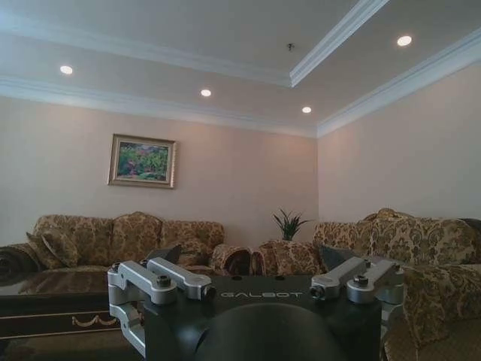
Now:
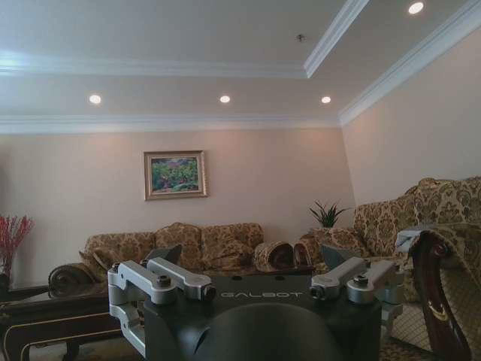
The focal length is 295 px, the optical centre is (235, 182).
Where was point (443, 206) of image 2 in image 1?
[396, 240]
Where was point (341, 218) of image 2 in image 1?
[303, 229]
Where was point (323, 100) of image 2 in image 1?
[304, 110]
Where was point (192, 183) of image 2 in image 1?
[160, 173]
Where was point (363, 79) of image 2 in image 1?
[345, 97]
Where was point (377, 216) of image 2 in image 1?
[335, 237]
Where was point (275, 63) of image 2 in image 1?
[262, 67]
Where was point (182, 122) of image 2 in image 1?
[158, 108]
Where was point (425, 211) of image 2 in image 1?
[379, 242]
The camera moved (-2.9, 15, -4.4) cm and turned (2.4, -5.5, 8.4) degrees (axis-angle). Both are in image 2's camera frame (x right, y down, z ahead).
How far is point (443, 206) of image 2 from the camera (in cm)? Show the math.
Match in image 1: (396, 240)
Lens distortion: small
With the camera's turn undone = (396, 240) rotated by (-2.4, 5.5, -8.4) degrees = (445, 229)
Shift in y = 229 - 206 = 23 px
Pixels from centre = 229 - 182 = 47 px
Depth = (focal length * move down - pixels from centre * move ahead) / shift = (295 * 15 - 47 * (-4.4)) / 23 = (4425 - (-206.8)) / 23 = 4631.8 / 23 = 201.4 cm
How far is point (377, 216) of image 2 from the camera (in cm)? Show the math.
Match in image 1: (335, 237)
Lens distortion: small
With the camera's turn undone = (335, 237) rotated by (-2.4, 5.5, -8.4) degrees = (377, 234)
Shift in y = 234 - 216 = 18 px
Pixels from centre = 234 - 182 = 52 px
Depth = (focal length * move down - pixels from centre * move ahead) / shift = (295 * 15 - 52 * (-4.4)) / 18 = (4425 - (-228.8)) / 18 = 4653.8 / 18 = 258.5 cm
